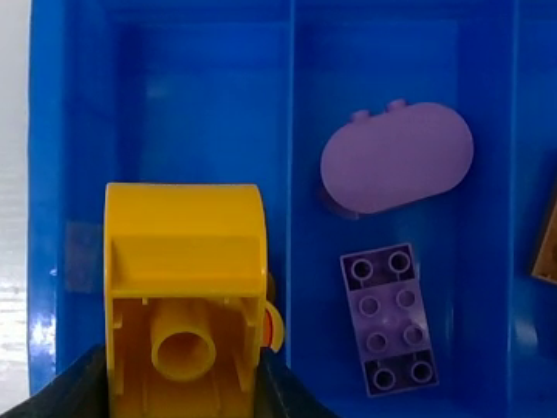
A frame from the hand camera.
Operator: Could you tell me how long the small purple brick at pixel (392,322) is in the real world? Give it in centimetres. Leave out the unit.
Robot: 6.2
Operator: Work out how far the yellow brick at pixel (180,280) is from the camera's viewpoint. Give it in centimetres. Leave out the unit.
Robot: 12.1
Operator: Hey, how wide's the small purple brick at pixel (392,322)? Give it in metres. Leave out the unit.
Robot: 0.032
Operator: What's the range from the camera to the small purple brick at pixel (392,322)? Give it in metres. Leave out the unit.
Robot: 0.264
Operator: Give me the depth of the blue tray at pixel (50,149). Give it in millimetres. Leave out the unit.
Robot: 213
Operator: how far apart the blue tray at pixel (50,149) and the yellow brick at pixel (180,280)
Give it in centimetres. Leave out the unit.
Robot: 11.5
